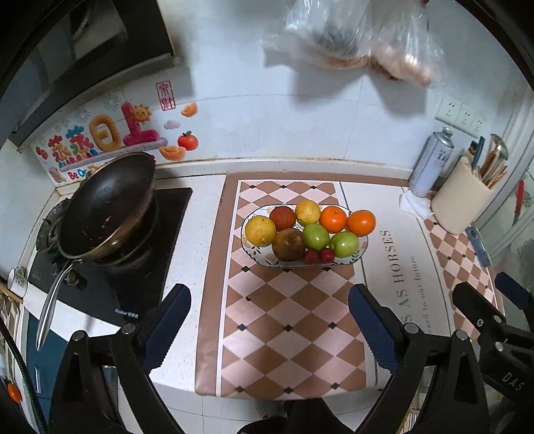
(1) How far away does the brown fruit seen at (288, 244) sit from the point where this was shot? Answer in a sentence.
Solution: It's roughly 37.1 cm from the lens.
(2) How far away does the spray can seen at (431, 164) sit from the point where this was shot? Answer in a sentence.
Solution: It's roughly 44.1 cm from the lens.
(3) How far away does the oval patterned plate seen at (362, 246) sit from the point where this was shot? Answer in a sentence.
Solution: It's roughly 41.2 cm from the lens.
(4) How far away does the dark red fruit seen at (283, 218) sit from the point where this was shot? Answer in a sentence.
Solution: It's roughly 42.1 cm from the lens.
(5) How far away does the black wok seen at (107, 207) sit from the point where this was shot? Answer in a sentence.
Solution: It's roughly 43.4 cm from the lens.
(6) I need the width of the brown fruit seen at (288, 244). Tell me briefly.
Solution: Best guess: 6.2 cm.
